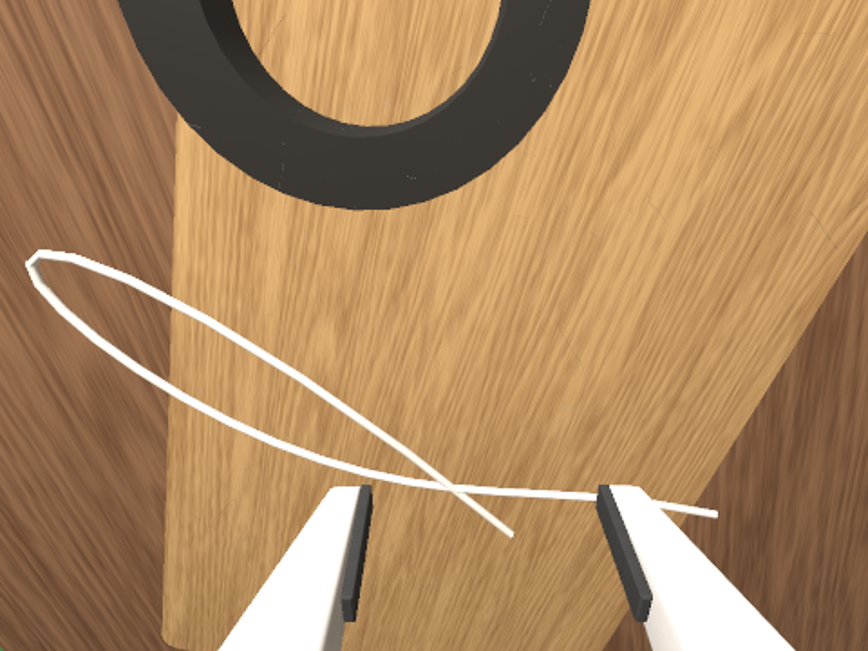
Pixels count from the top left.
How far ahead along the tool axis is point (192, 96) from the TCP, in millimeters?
About 53 mm.
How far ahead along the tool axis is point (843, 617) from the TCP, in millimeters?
About 77 mm.
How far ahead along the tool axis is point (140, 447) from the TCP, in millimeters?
About 81 mm.
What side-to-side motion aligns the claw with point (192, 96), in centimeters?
Left by 7.6 cm.
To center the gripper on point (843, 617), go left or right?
Right.
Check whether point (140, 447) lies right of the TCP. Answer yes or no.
No.
